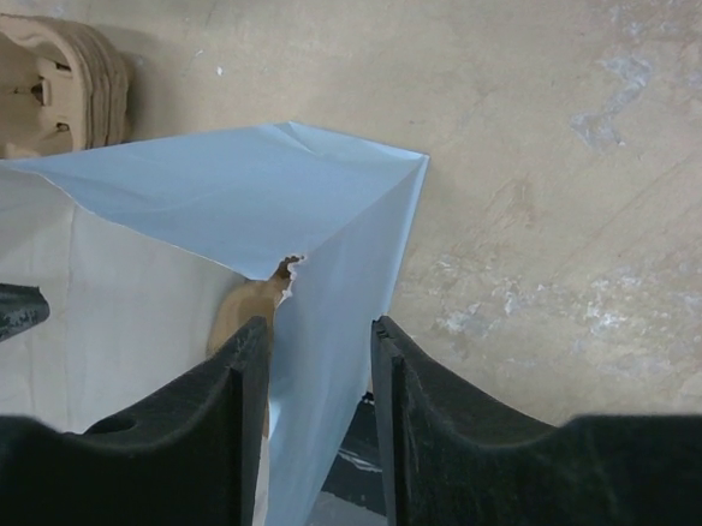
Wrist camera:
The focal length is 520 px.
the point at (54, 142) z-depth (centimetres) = 38.4
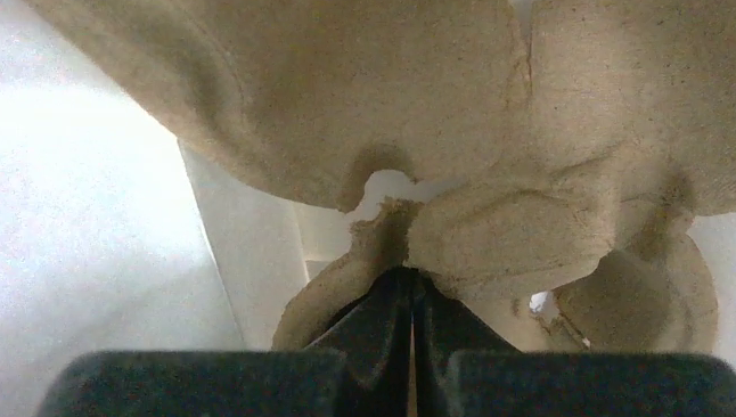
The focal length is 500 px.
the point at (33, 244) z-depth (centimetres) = 19.1
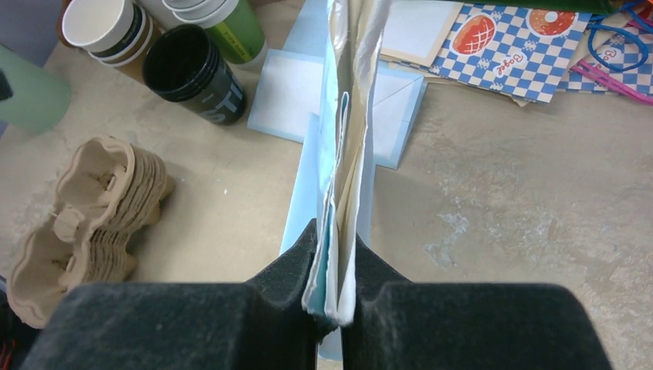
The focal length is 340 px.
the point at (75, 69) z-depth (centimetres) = 58.2
